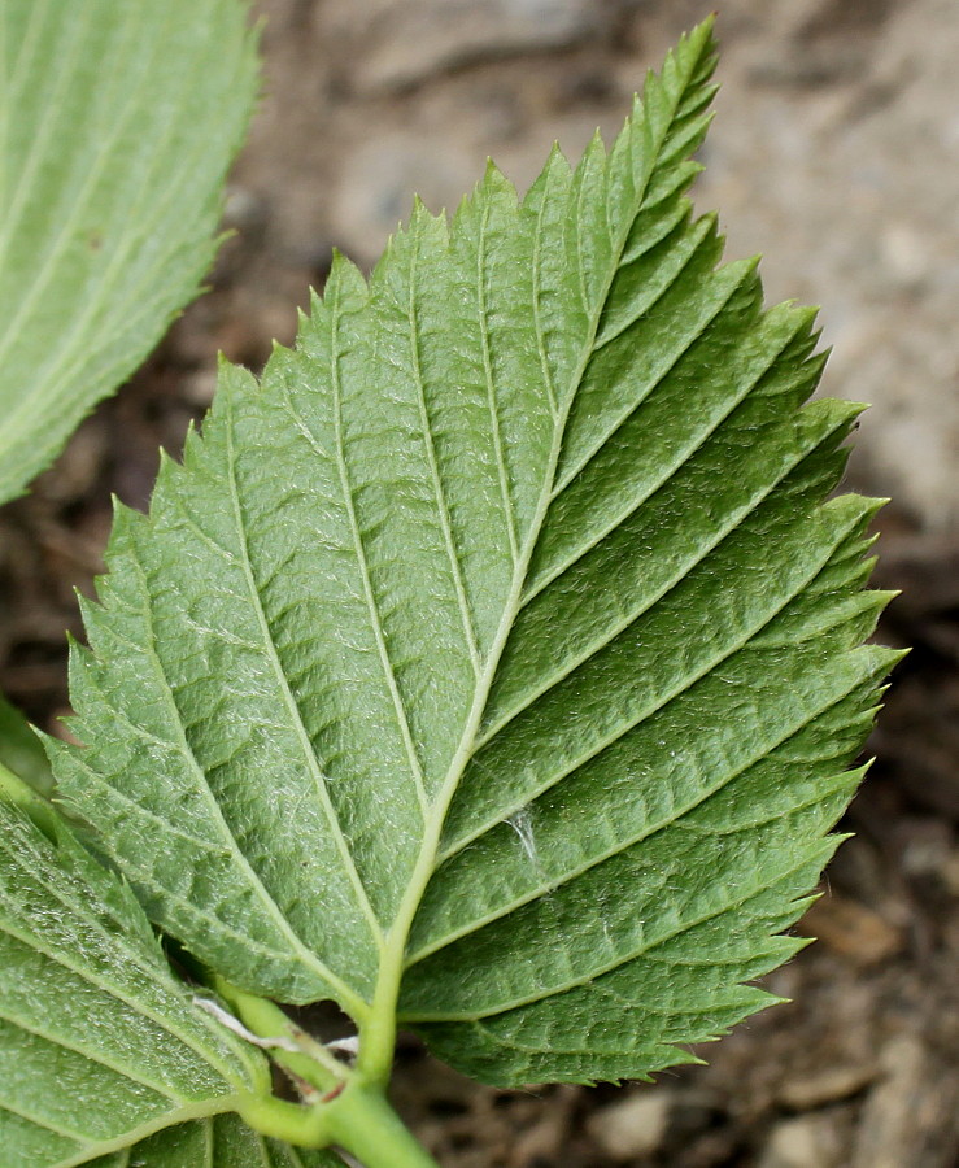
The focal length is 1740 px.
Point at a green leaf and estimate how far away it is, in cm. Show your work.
Position in the image: (498, 632)
Opposite edges: (366, 1068), (709, 33)
Apparent size = √((709 − 366)² + (1068 − 33)²) = 1090 px
Physical size ≈ 7.7 cm
Distance = focal length × physical size / apparent size = 1740 × 7.7 / 1090 = 12.3 cm
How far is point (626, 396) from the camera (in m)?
0.121
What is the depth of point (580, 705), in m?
0.122
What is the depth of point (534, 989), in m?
0.123
